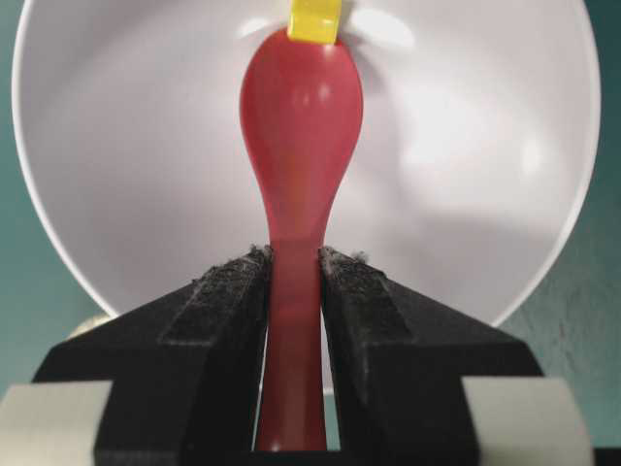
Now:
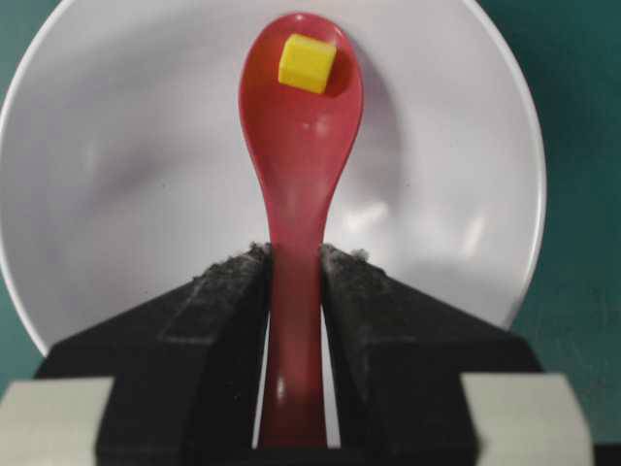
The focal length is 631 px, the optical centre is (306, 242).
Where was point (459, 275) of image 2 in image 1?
[487, 218]
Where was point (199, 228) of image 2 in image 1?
[221, 141]
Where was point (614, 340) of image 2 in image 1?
out of view
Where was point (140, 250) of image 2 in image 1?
[162, 167]
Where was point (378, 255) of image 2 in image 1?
[405, 176]
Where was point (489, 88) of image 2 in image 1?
[544, 31]
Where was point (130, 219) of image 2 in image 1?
[150, 136]
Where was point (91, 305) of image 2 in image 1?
[120, 232]
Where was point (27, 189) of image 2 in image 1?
[43, 125]
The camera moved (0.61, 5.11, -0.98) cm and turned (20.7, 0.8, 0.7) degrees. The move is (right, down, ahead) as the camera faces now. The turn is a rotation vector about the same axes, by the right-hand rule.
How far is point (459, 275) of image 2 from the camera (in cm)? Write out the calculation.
Same point in image 1: (487, 218)
Lens distortion: small
With the camera's turn undone = (487, 218) rotated by (-20.7, -0.8, -0.7) degrees = (488, 451)
Parallax in y = 451 - 275 = 176 px
Pixels from centre = 451 - 242 = 209 px
Depth = (focal length × move down - pixels from centre × move ahead) / parallax = (631 × 5.11 - 209 × (-0.98)) / 176 = (3224.41 - (-204.82)) / 176 = 3429.23 / 176 = 19.5 cm
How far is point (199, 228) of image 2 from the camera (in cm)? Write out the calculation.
Same point in image 1: (221, 141)
Lens distortion: small
With the camera's turn undone = (221, 141) rotated by (-20.7, -0.8, -0.7) degrees = (211, 373)
Parallax in y = 373 - 228 = 145 px
Pixels from centre = 373 - 242 = 131 px
Depth = (focal length × move down - pixels from centre × move ahead) / parallax = (631 × 5.11 - 131 × (-0.98)) / 145 = (3224.41 - (-128.38)) / 145 = 3352.79 / 145 = 23.1 cm
